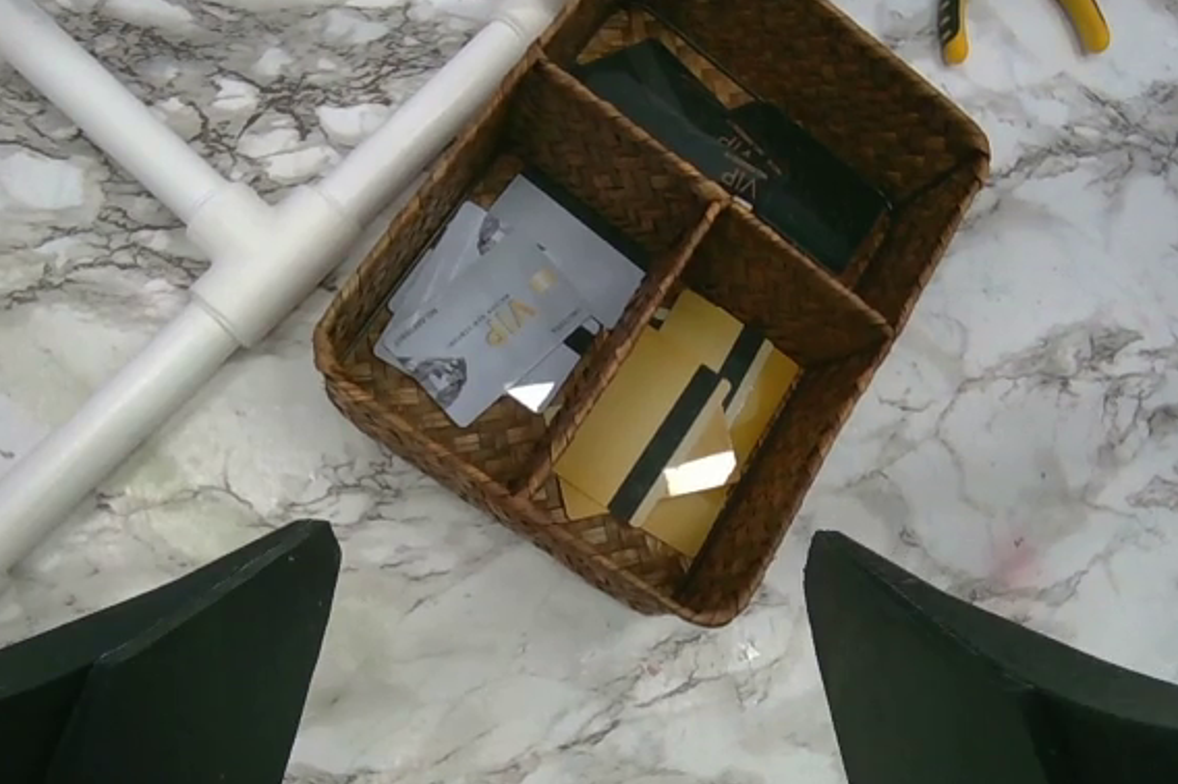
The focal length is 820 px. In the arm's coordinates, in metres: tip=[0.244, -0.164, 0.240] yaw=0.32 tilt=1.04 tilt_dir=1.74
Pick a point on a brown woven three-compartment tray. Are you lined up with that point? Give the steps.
Brown woven three-compartment tray: at (741, 19)
Where the gripper would land if it went straight down: (455, 562)
Error right in the picture ≈ 0.125 m
Error up in the picture ≈ 0.257 m
Picture right, in the arm's axes = (cos(yaw), sin(yaw)) = (cos(0.32), sin(0.32)) = (0.949, 0.315)
Picture up, in the arm's axes = (-sin(yaw), cos(yaw)) = (-0.315, 0.949)
Move = error right × picture right + error up × picture up = 0.125 × (0.949, 0.315) + 0.257 × (-0.315, 0.949) = (0.038, 0.283) m
Target = tip + move = (0.244, -0.164) + (0.038, 0.283) = (0.282, 0.119) m
Length of the move = √(0.038² + 0.283²) = 0.286 m
Lined up (within 0.02 m)? 0.286 ≥ 0.02, so no
